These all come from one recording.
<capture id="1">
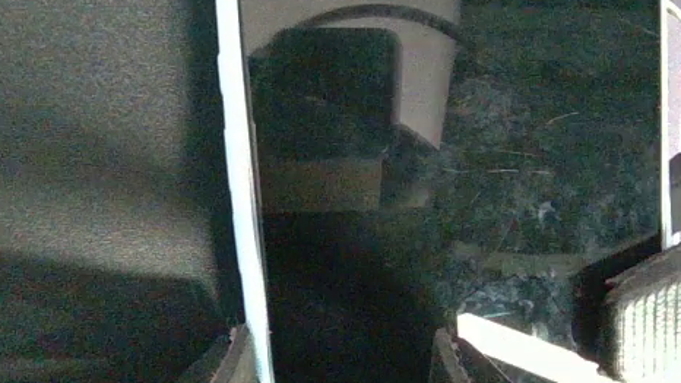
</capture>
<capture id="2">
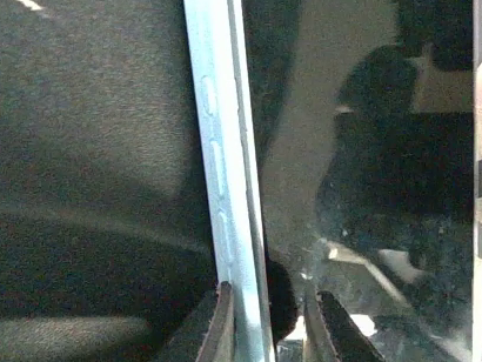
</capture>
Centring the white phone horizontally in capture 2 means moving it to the left.
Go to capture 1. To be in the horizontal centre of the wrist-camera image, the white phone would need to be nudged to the left.
